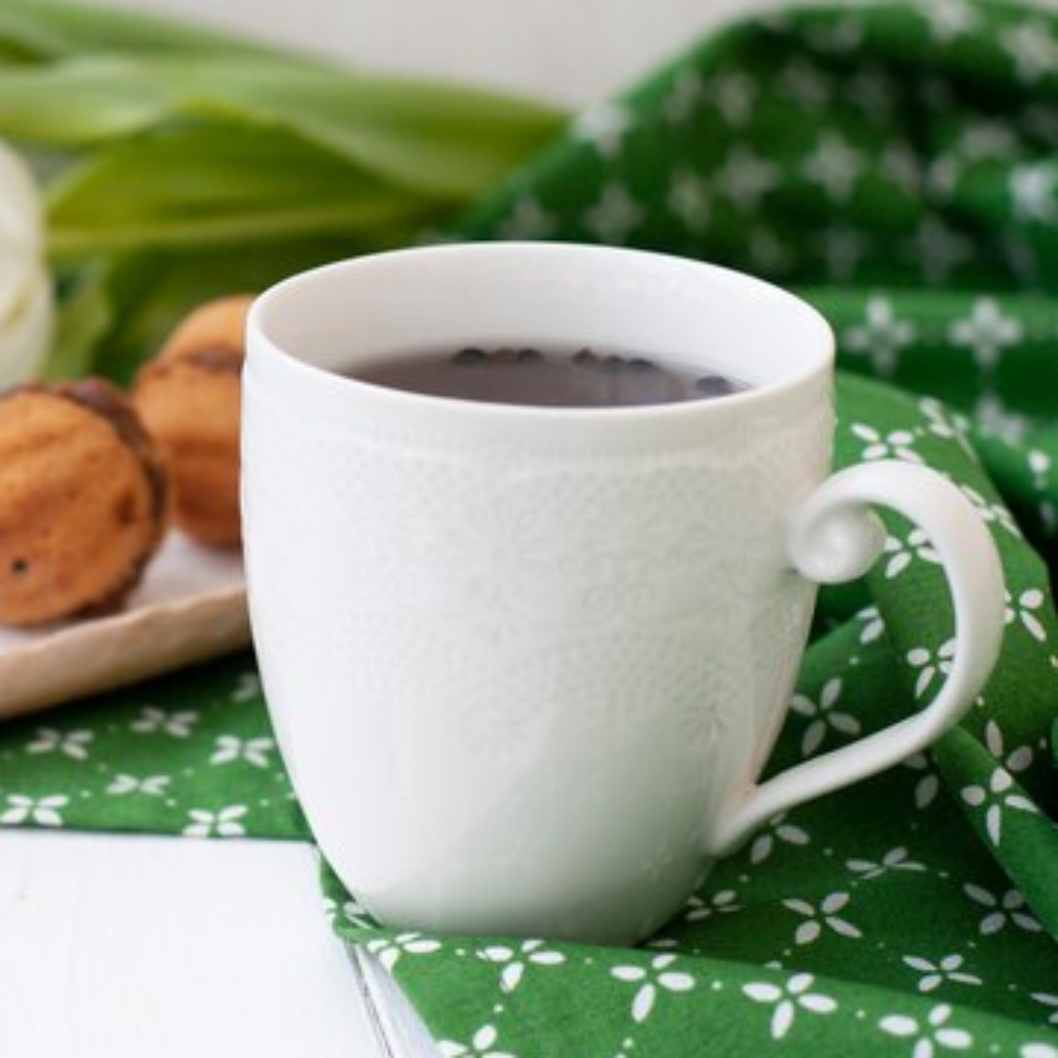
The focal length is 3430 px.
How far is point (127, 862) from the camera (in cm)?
55.1
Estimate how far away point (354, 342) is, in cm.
53.3
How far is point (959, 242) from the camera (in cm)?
77.6
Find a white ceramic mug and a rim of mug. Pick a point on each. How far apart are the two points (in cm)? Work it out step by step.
White ceramic mug: pixel (559, 586), depth ≈ 47.9 cm
Rim of mug: pixel (518, 409), depth ≈ 47.4 cm
Difference in the image plane ≈ 2.5 cm
Depth difference = 47.9 − 47.4 = 0.5 cm
Distance = √(difference in the image plane² + depth difference²) = √(2.5² + 0.5²) = 2.5 cm
